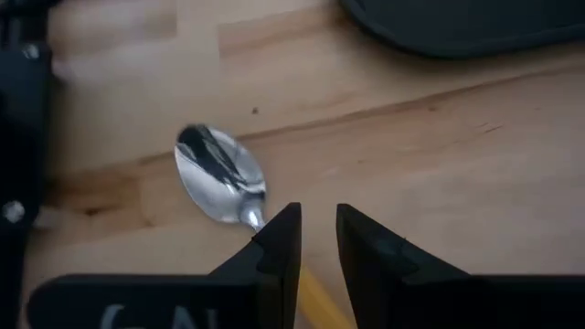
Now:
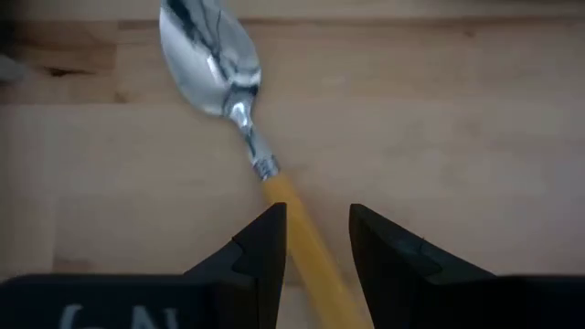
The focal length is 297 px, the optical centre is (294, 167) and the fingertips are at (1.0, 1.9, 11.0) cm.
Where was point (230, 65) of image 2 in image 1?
[239, 178]
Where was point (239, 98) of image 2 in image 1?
[251, 204]
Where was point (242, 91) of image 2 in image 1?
[253, 197]
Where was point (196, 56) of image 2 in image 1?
[211, 177]
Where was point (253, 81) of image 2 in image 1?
[261, 187]
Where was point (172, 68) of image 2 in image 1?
[190, 189]
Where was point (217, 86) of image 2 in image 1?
[231, 196]
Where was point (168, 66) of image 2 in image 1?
[186, 188]
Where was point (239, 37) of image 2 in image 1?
[244, 156]
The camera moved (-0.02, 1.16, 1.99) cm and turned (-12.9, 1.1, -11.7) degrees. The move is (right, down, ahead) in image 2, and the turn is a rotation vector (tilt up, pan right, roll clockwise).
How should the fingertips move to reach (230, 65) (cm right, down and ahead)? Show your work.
Match in image 1: (239, 178)
Lens distortion: small
Corrected for the turn = (239, 178) rotated by (12.9, -1.1, 11.7) degrees = (238, 98)
Disparity in y = 98 - 65 = 33 px
Pixels from centre = 98 - 167 = -69 px
Depth = (focal length * move down - pixels from centre * move ahead) / disparity = (297 * 1.16 - (-69) * 1.99) / 33 = (344.52 - (-137.31)) / 33 = 481.83 / 33 = 14.6 cm
Right of the camera = (x - centre x) * depth / focal length = (230 - 294) * 14.6 / 297 = -3.1 cm
Down from the camera = (y - centre y) * depth / focal length = (65 - 167) * 14.6 / 297 = -5.0 cm
Offset = (right, down, depth) - fingertips = (-3.1, -5.0, 14.6) - (1.0, 1.9, 11.0) = (-4.1, -6.9, 3.6) cm
Is that point where the fingertips would close? no
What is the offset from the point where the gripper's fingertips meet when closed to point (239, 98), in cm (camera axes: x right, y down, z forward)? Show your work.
Match in image 1: (251, 204)
Lens distortion: small
Corrected for the turn = (251, 204) rotated by (12.9, -1.1, 11.7) degrees = (245, 127)
Disparity in y = 127 - 98 = 29 px
Pixels from centre = 127 - 167 = -40 px
Depth = (focal length * move down - pixels from centre * move ahead) / disparity = (297 * 1.16 - (-40) * 1.99) / 29 = (344.52 - (-79.6)) / 29 = 424.12 / 29 = 14.6 cm
Right of the camera = (x - centre x) * depth / focal length = (239 - 294) * 14.6 / 297 = -2.7 cm
Down from the camera = (y - centre y) * depth / focal length = (98 - 167) * 14.6 / 297 = -3.4 cm
Offset = (right, down, depth) - fingertips = (-2.7, -3.4, 14.6) - (1.0, 1.9, 11.0) = (-3.7, -5.3, 3.6) cm
Is that point where the fingertips would close? no
